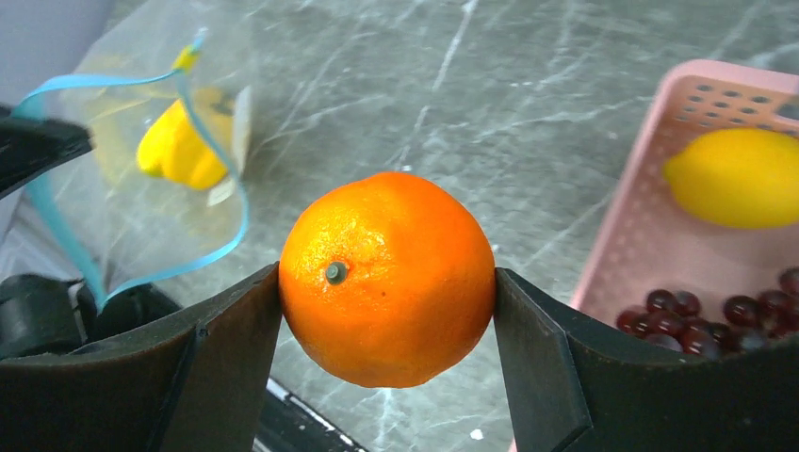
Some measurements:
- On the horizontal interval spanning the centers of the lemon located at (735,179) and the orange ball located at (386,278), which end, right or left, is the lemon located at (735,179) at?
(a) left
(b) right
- (b)
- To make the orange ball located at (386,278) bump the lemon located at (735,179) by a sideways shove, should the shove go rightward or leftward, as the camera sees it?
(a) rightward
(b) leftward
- (a)
